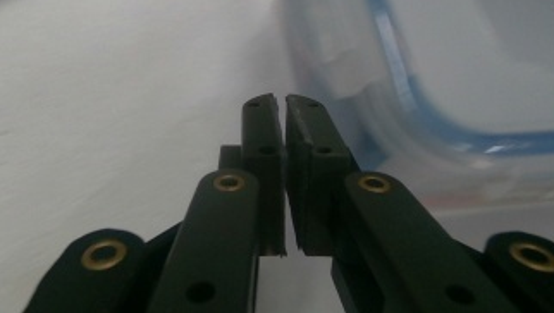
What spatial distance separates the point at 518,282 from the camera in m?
0.058

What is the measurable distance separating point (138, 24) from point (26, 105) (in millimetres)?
53

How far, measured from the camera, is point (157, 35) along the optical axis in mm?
147

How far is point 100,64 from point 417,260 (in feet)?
0.421

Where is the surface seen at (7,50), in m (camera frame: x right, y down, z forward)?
(-0.100, -0.039, 0.130)

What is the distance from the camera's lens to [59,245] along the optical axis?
10.9 cm

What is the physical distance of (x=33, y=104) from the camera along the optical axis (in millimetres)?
124

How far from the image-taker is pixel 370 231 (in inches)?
2.54

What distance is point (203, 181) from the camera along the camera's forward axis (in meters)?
0.076

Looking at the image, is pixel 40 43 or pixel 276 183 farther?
pixel 40 43

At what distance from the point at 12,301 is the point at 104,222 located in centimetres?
3.1

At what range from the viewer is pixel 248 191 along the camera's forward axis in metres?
0.074

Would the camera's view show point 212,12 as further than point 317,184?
Yes

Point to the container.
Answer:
(473, 40)

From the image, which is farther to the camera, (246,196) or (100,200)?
(100,200)

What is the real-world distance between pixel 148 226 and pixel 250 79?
0.068 m

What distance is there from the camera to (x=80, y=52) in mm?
137

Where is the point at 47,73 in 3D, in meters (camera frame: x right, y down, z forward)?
(-0.084, -0.031, 0.130)
